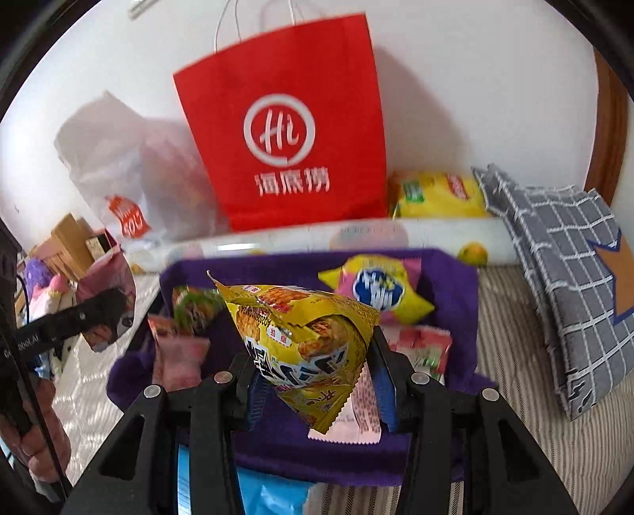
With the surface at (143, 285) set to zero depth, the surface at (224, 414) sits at -27.1 cm.
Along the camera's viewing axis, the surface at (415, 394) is 6.8 cm out.
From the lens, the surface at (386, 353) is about 9.0 cm away.
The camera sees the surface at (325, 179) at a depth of 26.3 cm.
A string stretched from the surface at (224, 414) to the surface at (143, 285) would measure 38.5 cm.
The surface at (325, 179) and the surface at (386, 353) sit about 22.1 cm from each other.
